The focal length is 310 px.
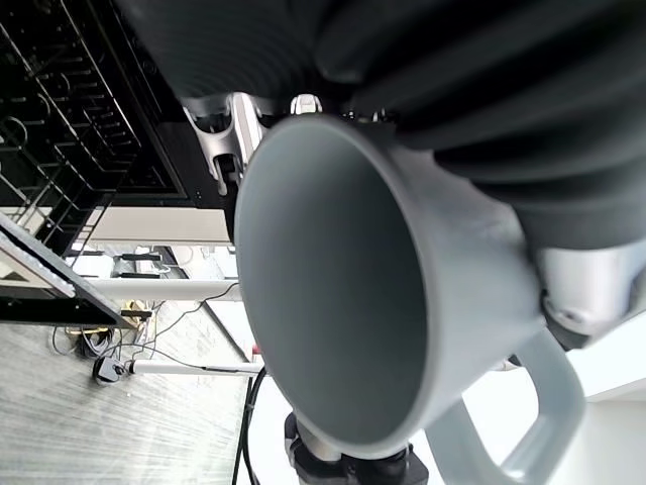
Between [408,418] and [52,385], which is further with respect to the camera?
[52,385]

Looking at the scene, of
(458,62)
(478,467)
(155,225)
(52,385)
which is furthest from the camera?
(52,385)

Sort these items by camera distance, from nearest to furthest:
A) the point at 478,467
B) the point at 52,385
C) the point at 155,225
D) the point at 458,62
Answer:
the point at 458,62
the point at 478,467
the point at 155,225
the point at 52,385

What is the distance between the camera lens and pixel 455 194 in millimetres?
61

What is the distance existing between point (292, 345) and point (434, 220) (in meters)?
0.072

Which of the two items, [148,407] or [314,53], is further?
[148,407]

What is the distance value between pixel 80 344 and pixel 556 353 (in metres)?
1.374

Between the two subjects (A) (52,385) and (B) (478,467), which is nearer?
(B) (478,467)

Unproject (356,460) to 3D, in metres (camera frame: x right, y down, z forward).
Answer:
(0.014, 0.103, 0.166)

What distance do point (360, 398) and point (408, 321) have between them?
0.035 metres

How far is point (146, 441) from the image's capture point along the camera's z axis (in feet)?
4.868

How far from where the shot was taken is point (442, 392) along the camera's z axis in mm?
66

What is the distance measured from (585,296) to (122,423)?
1.684 m

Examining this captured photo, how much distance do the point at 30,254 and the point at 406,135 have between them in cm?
38.4

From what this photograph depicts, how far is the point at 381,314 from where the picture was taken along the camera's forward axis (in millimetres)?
122

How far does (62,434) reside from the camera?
102.5 centimetres

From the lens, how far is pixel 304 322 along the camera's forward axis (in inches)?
4.52

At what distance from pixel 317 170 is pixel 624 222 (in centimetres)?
7.5

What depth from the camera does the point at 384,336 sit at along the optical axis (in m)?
0.117

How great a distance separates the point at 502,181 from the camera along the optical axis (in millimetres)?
55

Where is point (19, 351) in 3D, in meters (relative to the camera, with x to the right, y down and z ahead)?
(-0.866, 0.248, 0.878)

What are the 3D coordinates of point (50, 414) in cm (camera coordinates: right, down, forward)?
(-86.9, 47.5, 98.1)

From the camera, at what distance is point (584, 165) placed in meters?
0.045
